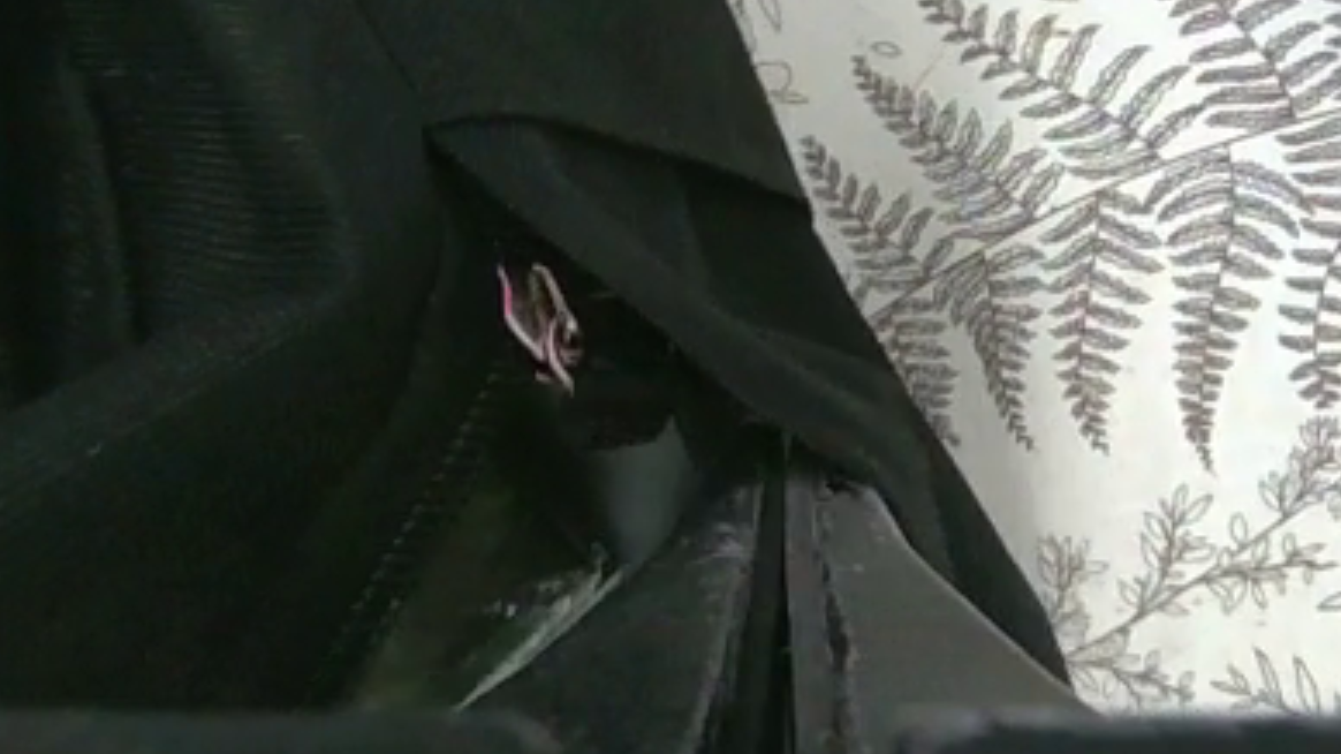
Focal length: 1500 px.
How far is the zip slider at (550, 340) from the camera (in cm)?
16.1
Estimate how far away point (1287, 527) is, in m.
0.254
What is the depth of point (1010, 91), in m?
0.273
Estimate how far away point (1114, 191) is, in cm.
26.7
